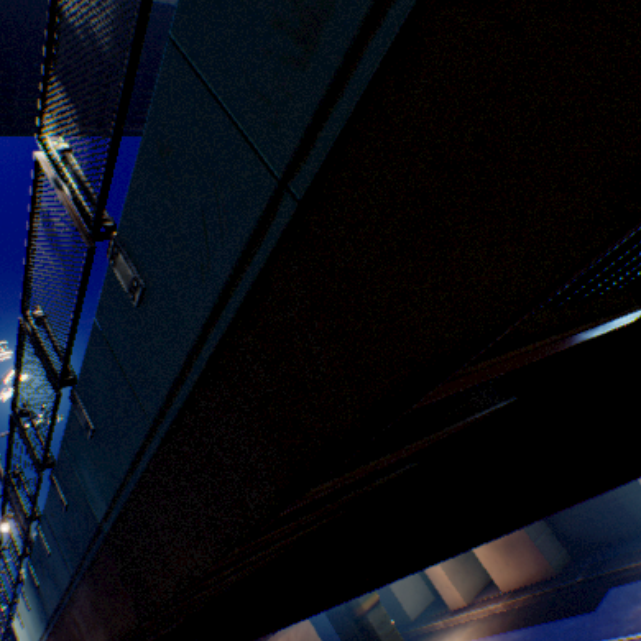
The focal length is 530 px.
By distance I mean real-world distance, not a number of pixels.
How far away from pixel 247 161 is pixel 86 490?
546 cm

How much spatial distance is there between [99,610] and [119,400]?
4.74 meters

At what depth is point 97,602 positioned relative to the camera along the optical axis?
7608 mm

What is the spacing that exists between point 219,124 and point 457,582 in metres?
39.0

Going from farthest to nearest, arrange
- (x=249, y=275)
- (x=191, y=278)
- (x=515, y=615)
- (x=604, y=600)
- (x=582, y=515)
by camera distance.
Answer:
(x=582, y=515), (x=515, y=615), (x=604, y=600), (x=191, y=278), (x=249, y=275)

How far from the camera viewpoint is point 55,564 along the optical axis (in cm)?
904

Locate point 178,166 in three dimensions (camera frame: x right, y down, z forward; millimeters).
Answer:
(-930, -985, 3382)

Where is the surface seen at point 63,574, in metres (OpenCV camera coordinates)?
(-4.53, 4.46, 8.74)

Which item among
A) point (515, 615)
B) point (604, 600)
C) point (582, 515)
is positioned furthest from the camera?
point (582, 515)

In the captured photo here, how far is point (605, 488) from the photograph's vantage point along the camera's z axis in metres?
5.48

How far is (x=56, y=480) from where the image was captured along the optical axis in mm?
7472

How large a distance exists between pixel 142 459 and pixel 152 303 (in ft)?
6.01

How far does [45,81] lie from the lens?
13.7 ft

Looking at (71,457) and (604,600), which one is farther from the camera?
(604,600)

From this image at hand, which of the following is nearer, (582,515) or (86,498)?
(86,498)

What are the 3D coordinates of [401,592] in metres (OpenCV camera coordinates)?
(6.16, 21.12, 40.35)

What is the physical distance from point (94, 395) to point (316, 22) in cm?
448

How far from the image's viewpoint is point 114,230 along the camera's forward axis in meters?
4.39

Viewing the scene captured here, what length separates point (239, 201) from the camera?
3.02 m

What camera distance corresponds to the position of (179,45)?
3090mm

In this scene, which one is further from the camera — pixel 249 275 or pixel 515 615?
pixel 515 615

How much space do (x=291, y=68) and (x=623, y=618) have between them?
26157mm

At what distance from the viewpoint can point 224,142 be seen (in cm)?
300
